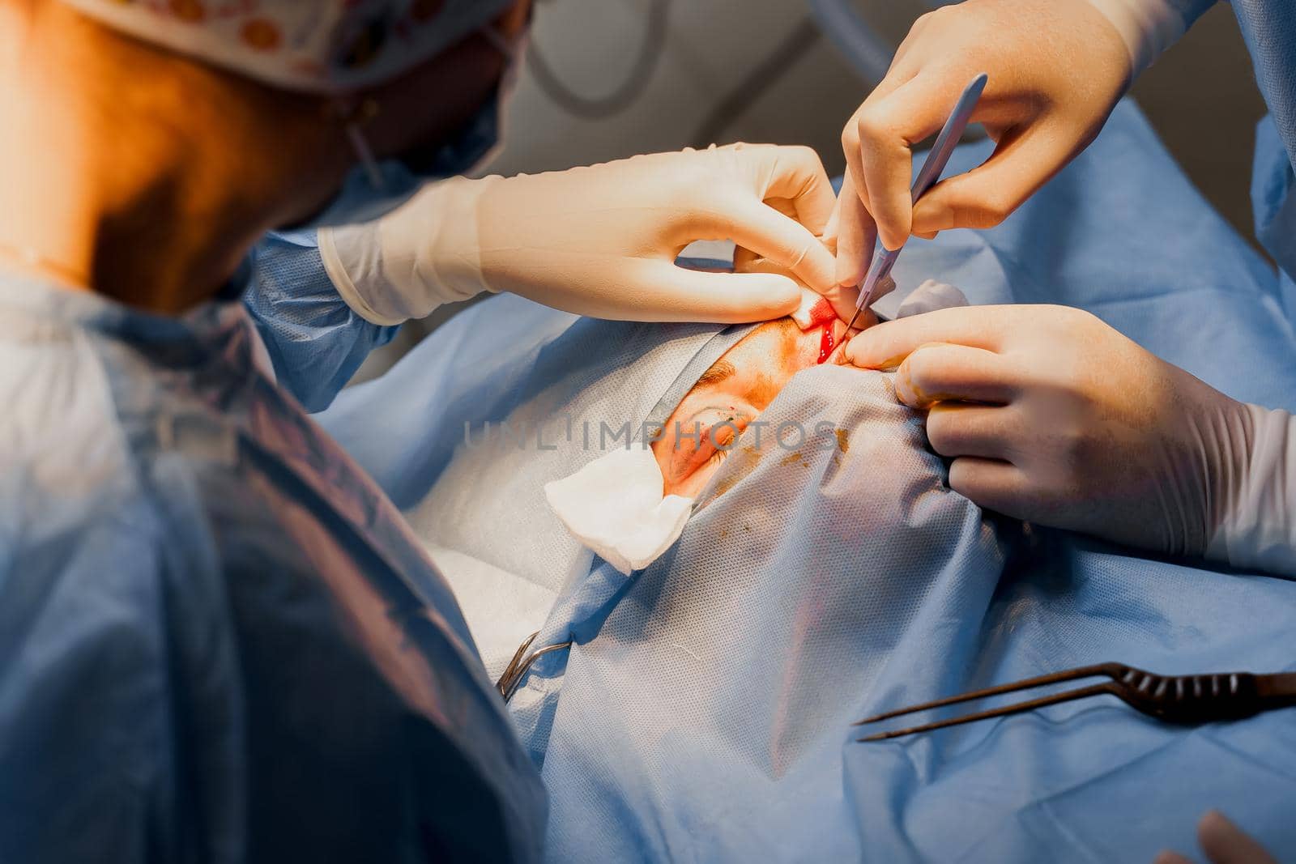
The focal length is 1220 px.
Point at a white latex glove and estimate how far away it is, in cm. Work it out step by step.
Pixel: (600, 237)
Endpoints: (324, 261), (826, 222)
Apparent span = sqrt((826 - 324)^2 + (261 - 222)^2) = 504 px
Actual span: about 22.9 cm
Distance = focal length * actual span / apparent span = 1220 * 22.9 / 504 = 55.4 cm
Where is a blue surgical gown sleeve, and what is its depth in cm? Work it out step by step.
Pixel: (306, 319)
Endpoints: (269, 235), (337, 393)
Apparent span = sqrt((337 - 269)^2 + (393 - 235)^2) = 172 px
Actual span: about 8.2 cm
Distance = focal length * actual span / apparent span = 1220 * 8.2 / 172 = 58.2 cm
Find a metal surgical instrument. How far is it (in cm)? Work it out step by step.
Pixel: (924, 184)
Endpoints: (846, 329), (984, 73)
Apparent span = sqrt((984 - 846)^2 + (329 - 73)^2) = 291 px
Actual span: about 11.8 cm
Distance = focal length * actual span / apparent span = 1220 * 11.8 / 291 = 49.5 cm
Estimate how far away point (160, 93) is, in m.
0.310
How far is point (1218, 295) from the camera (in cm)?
63.5
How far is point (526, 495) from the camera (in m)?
0.588
